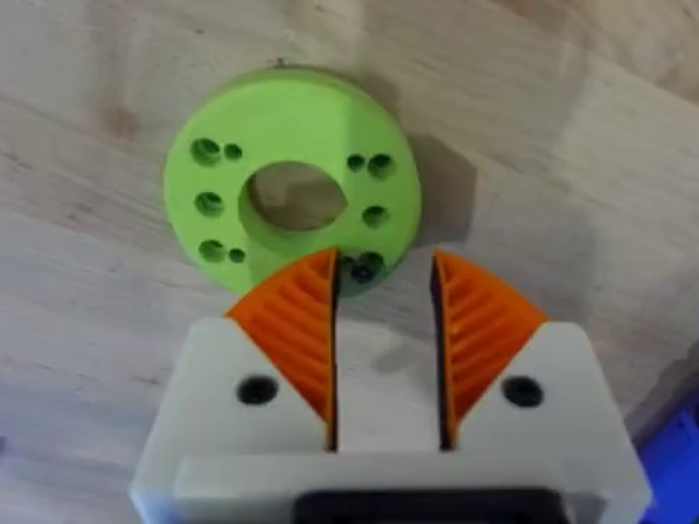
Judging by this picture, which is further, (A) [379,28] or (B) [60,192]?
(B) [60,192]

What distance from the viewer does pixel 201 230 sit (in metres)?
0.189

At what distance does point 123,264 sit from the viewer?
0.223m

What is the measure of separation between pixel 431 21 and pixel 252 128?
0.067m

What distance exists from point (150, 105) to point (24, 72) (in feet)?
0.133

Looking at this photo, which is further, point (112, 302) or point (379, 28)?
point (112, 302)

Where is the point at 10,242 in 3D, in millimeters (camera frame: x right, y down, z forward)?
(-134, -8, 218)

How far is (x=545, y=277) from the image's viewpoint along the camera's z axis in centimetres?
22.2

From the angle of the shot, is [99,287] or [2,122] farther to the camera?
[99,287]

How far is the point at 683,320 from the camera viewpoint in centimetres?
23.4

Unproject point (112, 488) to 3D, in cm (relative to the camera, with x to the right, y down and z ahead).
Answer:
(-13.3, 12.8, 30.9)

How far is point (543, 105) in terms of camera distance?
18.2cm

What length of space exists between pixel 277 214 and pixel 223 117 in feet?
0.160

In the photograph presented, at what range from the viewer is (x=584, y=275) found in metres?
0.222

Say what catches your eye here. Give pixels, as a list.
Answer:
- flat lime-green plastic ring [293,185]

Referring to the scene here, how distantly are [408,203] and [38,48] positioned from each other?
13.0cm

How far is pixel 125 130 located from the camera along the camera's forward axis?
0.626 feet

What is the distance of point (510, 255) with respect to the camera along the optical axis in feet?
0.711
